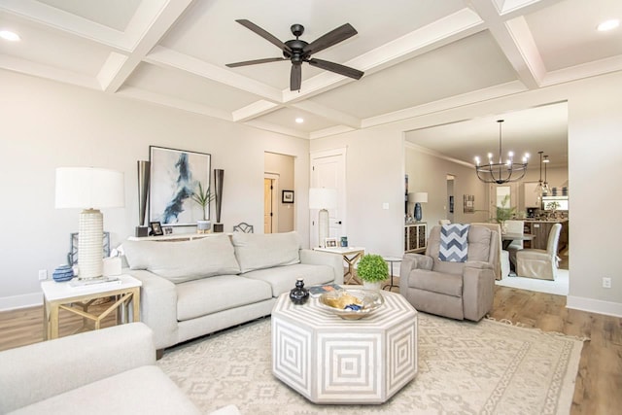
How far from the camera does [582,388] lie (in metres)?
1.95

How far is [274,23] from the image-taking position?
271 centimetres

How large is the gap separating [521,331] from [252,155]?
14.9ft

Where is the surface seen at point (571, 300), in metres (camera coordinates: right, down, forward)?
(2.99, 1.07, 3.53)

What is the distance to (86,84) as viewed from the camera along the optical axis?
3.75 m

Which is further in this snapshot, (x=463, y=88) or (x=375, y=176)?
(x=375, y=176)

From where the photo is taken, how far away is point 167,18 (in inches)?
93.7

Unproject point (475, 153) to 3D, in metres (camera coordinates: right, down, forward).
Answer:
(4.55, -1.50, 8.48)

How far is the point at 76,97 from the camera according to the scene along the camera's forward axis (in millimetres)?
3729

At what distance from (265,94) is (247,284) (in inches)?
99.0

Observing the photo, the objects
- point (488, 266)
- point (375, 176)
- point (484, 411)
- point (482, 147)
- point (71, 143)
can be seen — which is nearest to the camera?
point (484, 411)

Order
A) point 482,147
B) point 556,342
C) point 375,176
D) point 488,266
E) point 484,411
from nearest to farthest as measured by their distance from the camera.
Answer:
point 484,411 < point 556,342 < point 488,266 < point 375,176 < point 482,147

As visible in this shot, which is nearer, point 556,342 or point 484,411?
point 484,411

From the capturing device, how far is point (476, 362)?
89.0 inches

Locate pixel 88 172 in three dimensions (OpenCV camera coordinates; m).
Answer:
(-1.41, -0.22, 1.95)

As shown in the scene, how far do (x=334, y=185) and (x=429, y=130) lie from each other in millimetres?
2148

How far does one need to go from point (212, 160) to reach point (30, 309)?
114 inches

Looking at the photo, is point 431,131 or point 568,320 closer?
point 568,320

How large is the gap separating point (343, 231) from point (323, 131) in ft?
6.76

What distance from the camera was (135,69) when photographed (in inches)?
139

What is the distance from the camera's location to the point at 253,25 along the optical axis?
220 centimetres

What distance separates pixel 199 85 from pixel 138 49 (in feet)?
3.93

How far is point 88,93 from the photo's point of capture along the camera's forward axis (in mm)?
3814
